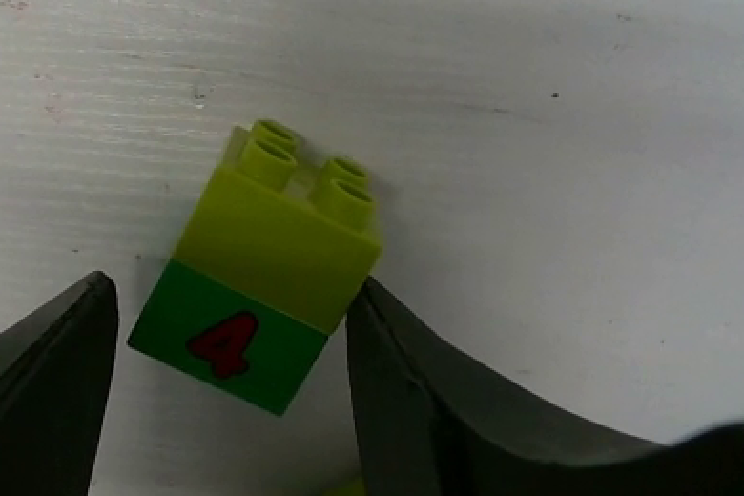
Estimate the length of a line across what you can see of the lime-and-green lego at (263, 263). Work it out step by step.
True span ≈ 3.0 cm
Endpoints: (188, 226), (348, 306)
Span in pixels = √((348 - 188)² + (306 - 226)²) = 179 px
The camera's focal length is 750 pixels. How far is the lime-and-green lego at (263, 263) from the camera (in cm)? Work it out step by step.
Distance from the camera = focal length · true span / span in pixels = 750 · 3.0 / 179 = 12.6 cm
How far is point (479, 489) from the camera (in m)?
0.060
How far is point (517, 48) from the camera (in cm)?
14.6
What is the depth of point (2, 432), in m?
0.084
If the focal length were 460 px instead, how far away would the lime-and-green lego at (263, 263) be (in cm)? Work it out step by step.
Distance from the camera = focal length · true span / span in pixels = 460 · 3.0 / 179 = 7.7 cm
